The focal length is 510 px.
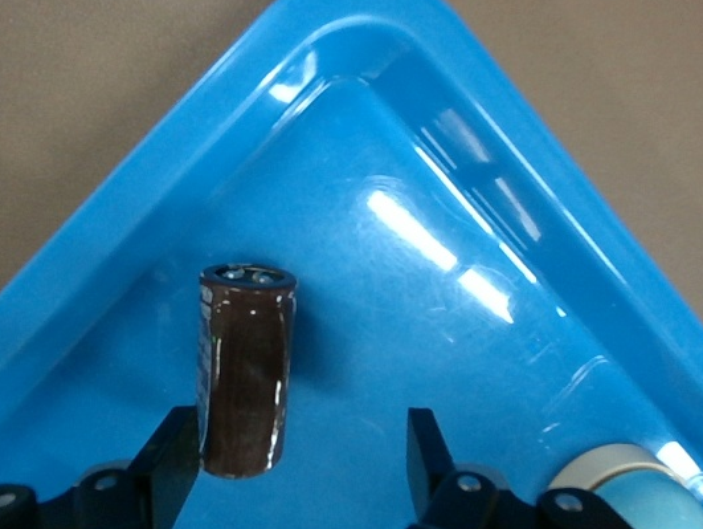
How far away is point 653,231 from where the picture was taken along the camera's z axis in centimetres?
20.0

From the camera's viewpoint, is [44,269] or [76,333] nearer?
[44,269]

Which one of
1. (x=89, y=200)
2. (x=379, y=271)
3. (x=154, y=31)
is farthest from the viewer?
(x=379, y=271)

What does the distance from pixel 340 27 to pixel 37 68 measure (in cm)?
9.0

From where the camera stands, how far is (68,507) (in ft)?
0.359

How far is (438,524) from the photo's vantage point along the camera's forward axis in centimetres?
9.6

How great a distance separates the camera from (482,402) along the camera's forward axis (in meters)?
0.199

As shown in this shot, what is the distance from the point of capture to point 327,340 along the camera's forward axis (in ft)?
0.590

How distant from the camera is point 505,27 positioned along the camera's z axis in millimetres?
170

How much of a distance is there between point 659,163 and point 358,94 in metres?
0.119

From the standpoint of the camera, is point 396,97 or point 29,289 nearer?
point 29,289

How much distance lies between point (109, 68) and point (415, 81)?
3.57 inches

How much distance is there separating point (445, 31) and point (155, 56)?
0.279ft

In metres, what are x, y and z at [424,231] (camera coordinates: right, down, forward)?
(0.025, -0.011, 0.178)

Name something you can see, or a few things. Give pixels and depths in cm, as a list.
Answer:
- electrolytic capacitor (245,370): 14.4 cm

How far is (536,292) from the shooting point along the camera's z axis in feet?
0.634

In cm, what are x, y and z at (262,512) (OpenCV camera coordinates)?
(-3.3, 9.2, 19.1)

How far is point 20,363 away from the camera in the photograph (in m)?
0.138
